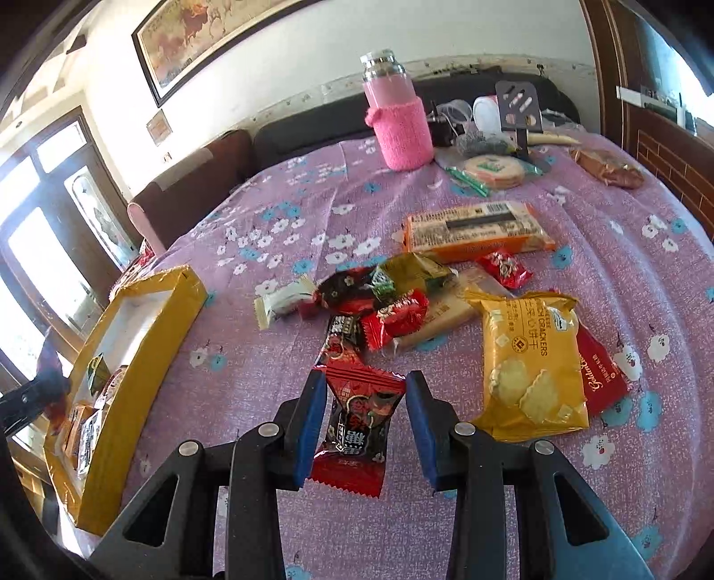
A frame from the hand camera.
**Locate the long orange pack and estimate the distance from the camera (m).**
[477, 228], 0.197 m

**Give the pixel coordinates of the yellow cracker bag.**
[530, 358]

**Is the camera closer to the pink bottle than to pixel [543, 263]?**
no

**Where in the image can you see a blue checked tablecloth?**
not in this picture

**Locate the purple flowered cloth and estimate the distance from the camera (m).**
[276, 380], 0.178 m

